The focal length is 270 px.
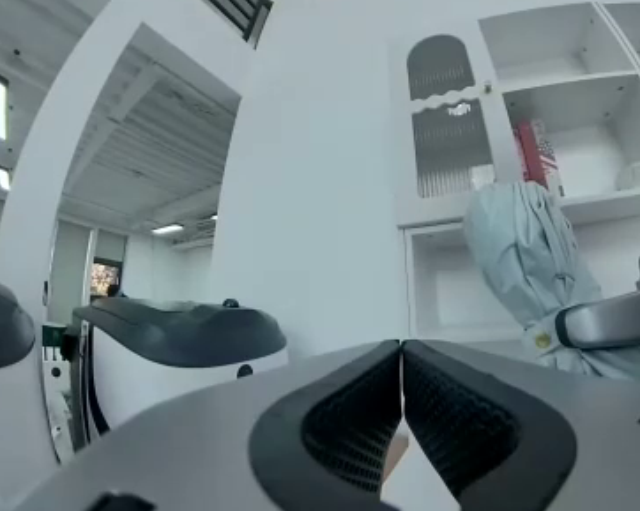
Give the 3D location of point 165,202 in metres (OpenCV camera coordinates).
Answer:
(-2.729, -0.836, 4.553)

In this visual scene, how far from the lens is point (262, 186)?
51.43 inches

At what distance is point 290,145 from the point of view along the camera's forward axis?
1.228 meters

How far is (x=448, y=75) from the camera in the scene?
54.6cm

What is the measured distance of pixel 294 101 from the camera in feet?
4.207

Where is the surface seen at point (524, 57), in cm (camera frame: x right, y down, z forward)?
(67.5, -68.6, 58.3)

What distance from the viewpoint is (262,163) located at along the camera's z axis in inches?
52.81

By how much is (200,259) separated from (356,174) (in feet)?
17.059

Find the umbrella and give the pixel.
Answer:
[527, 257]

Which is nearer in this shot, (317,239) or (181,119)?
(317,239)

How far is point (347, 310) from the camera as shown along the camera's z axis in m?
0.926

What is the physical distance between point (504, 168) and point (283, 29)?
6.391 feet

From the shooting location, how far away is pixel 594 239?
0.477 m

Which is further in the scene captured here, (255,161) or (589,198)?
(255,161)

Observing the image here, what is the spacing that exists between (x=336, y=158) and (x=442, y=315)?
2.367 ft

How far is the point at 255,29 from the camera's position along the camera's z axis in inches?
73.16

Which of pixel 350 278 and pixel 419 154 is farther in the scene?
pixel 350 278

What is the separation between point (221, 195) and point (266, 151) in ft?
1.260
